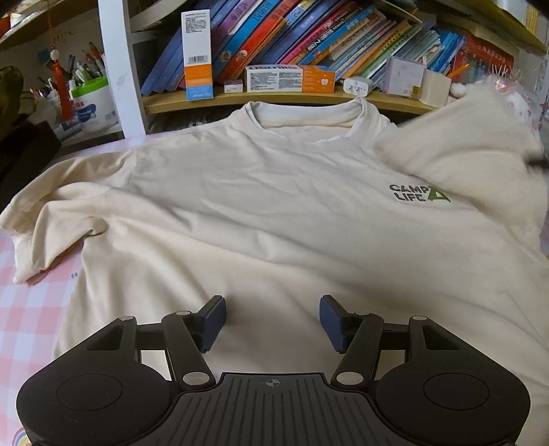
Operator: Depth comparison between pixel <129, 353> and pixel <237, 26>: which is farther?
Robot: Looking at pixel <129, 353> and pixel <237, 26>, the one further back is pixel <237, 26>.
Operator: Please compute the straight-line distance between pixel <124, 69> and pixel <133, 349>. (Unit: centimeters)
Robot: Pixel <133, 349> lies at a distance from pixel <124, 69> of about 37.8 cm.
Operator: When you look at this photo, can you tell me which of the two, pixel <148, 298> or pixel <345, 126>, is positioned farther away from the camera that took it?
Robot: Out of pixel <148, 298> and pixel <345, 126>, the one further from the camera is pixel <345, 126>.
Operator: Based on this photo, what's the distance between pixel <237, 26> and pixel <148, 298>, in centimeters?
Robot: From pixel <237, 26> to pixel <148, 298> it is 41.0 cm.
